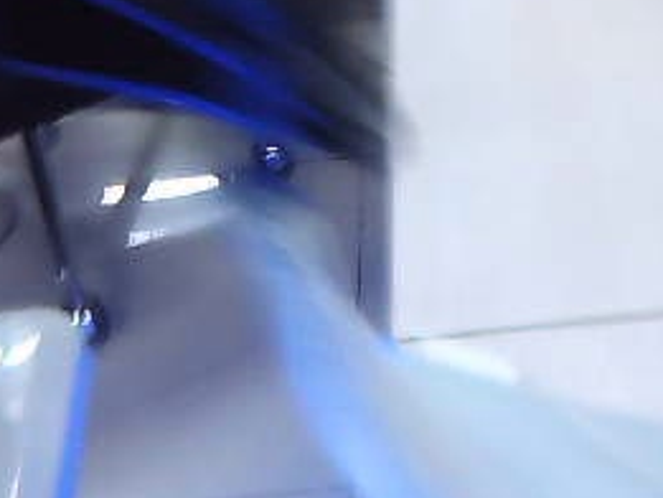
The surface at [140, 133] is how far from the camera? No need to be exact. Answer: around 199 cm
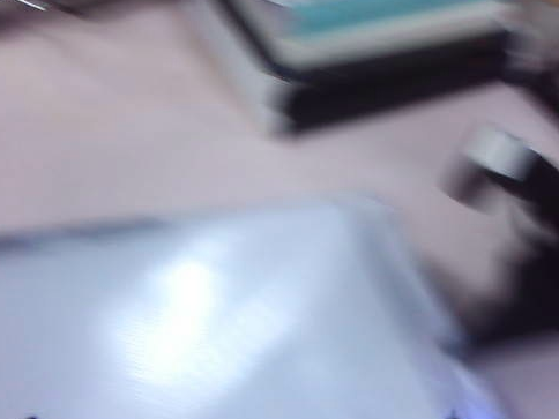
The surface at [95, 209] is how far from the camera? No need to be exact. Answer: around 38 cm
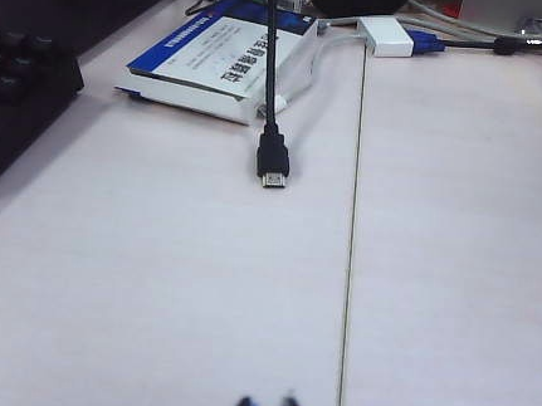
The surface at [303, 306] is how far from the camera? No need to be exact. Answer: around 28 cm
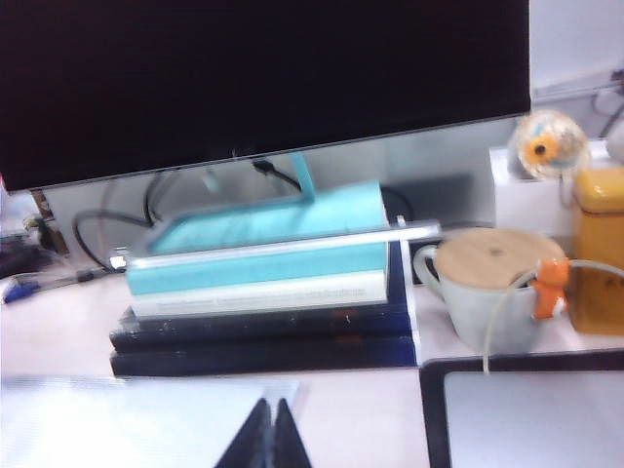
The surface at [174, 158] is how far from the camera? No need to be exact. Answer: around 44 cm
